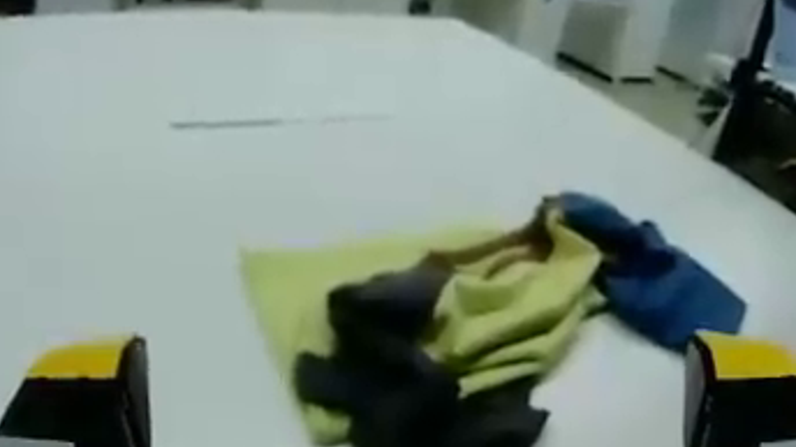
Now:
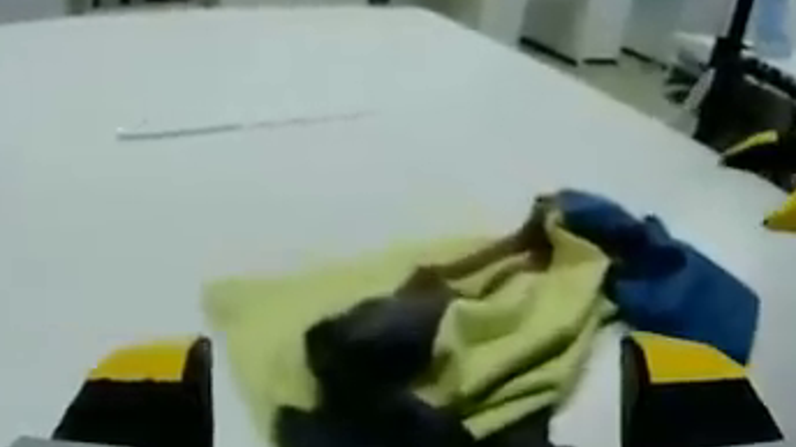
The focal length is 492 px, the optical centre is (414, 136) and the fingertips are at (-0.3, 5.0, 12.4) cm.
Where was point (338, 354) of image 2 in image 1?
[353, 312]
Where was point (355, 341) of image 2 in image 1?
[367, 300]
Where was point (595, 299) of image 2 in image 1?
[584, 289]
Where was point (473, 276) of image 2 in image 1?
[478, 262]
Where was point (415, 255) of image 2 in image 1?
[429, 241]
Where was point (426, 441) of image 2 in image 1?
[421, 391]
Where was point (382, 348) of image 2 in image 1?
[390, 309]
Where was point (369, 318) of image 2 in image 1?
[382, 285]
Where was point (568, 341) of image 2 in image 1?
[553, 322]
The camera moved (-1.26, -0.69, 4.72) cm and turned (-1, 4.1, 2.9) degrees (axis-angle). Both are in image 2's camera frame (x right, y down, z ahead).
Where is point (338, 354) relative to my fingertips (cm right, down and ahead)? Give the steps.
Match in image 1: (353, 312)
Lens distortion: too large to triangulate
Depth ~ 21.5 cm
Right of the camera ~ -3.6 cm
Down from the camera ~ 10.3 cm
Offset = (right, down, depth) - fingertips = (-3.6, 10.3, 21.5) - (-0.3, 5.0, 12.4) = (-3.3, 5.3, 9.1) cm
Would the fingertips close on that exact spot? no
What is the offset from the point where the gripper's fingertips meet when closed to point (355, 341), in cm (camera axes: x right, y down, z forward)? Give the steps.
Match in image 1: (367, 300)
Lens distortion: too large to triangulate
Depth ~ 21.5 cm
Right of the camera ~ -2.8 cm
Down from the camera ~ 9.6 cm
Offset = (right, down, depth) - fingertips = (-2.8, 9.6, 21.5) - (-0.3, 5.0, 12.4) = (-2.5, 4.6, 9.1) cm
Would the fingertips close on that exact spot? no
